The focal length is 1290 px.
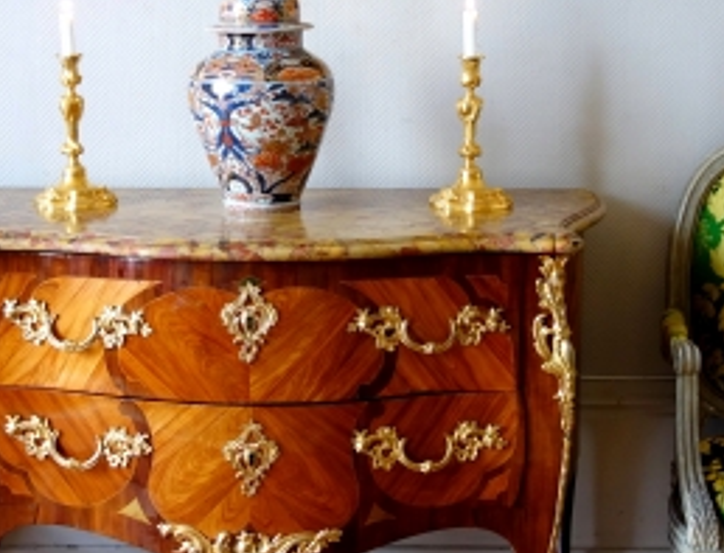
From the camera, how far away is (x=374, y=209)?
2333 mm

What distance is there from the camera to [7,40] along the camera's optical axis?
2.51m

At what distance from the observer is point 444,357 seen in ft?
7.08

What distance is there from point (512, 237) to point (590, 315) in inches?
24.5

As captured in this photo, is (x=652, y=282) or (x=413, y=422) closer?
(x=413, y=422)

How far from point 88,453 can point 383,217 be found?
2.09 feet

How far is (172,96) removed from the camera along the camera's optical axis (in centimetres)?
255

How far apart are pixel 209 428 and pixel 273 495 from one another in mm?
153

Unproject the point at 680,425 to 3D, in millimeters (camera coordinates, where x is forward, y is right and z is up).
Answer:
(2326, 550, -254)

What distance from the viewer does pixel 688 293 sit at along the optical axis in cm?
258

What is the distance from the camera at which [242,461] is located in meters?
2.10

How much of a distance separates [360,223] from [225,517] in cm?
53

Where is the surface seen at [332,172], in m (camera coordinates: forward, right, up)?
(2.60, -0.06, 0.21)

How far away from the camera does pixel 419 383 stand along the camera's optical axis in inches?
85.0

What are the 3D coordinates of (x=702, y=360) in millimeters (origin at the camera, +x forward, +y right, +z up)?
(2522, 641, -155)

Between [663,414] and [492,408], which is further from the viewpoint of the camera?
[663,414]

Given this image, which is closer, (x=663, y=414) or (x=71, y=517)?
(x=71, y=517)

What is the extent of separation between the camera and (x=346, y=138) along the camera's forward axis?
2586 mm

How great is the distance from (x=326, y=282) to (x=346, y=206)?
1.04 ft

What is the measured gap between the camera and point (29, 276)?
6.90 feet

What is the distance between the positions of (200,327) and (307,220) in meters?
0.28
